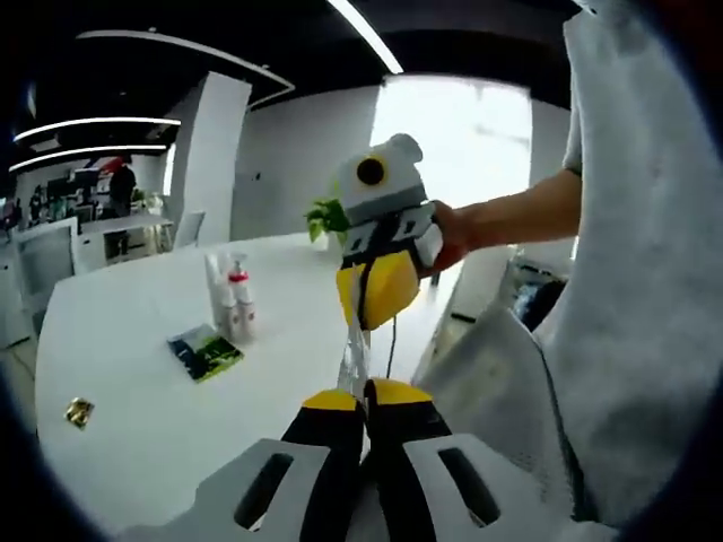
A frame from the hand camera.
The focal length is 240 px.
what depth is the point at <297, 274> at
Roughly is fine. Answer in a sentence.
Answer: I'd estimate 3 ft.
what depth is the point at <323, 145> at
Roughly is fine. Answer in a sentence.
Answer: I'd estimate 9 ft.
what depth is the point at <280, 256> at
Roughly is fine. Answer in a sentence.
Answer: I'd estimate 3 ft.
